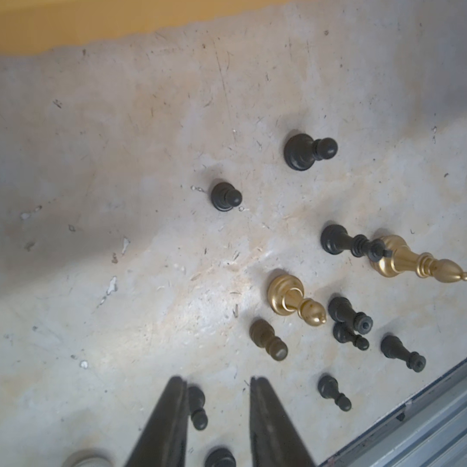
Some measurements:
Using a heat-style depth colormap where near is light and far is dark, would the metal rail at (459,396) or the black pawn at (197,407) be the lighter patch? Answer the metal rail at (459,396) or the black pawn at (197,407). the black pawn
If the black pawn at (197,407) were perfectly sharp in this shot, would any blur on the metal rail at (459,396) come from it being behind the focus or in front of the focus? behind the focus
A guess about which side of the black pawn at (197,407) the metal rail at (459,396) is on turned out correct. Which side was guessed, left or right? right
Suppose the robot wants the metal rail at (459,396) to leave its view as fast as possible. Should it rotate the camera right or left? left
